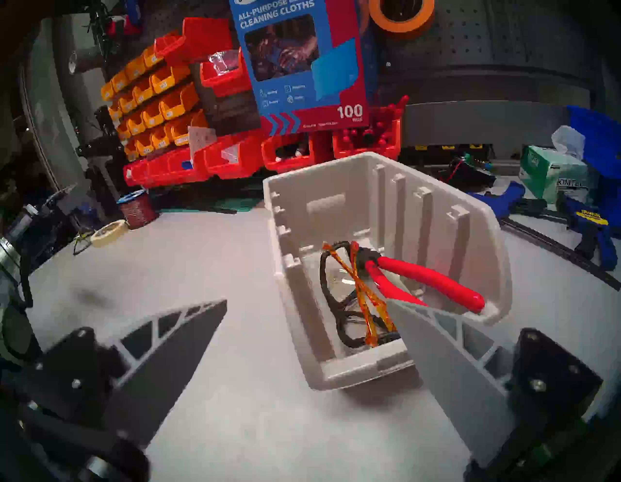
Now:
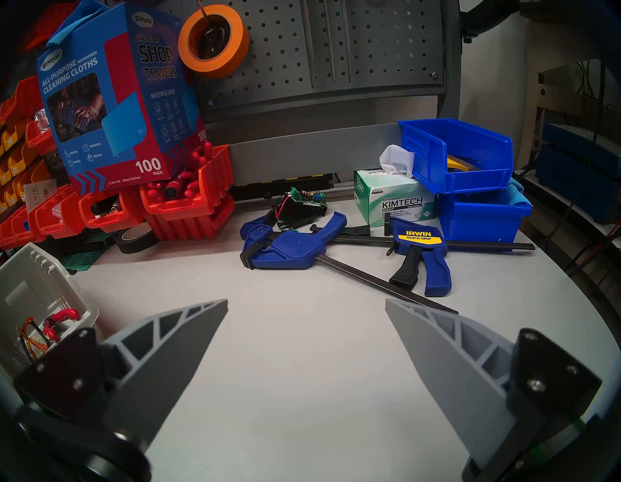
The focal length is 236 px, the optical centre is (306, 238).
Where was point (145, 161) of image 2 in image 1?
[347, 107]
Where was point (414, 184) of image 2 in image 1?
[586, 166]
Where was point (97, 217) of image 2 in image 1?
[278, 160]
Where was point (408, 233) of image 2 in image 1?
[583, 212]
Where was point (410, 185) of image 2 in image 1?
[583, 166]
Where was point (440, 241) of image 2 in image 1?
[606, 223]
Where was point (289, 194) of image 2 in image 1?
[462, 159]
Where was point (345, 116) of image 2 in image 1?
[518, 91]
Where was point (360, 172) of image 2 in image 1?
[533, 147]
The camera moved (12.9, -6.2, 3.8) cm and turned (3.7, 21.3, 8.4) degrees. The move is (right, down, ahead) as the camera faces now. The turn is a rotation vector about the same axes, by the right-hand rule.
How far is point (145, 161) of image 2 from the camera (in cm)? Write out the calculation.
Same point in image 1: (347, 107)
Lens distortion: too large to triangulate
Depth ≈ 29.9 cm
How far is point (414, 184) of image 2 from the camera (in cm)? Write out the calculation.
Same point in image 1: (586, 166)
Lens distortion: too large to triangulate
Depth ≈ 37.9 cm
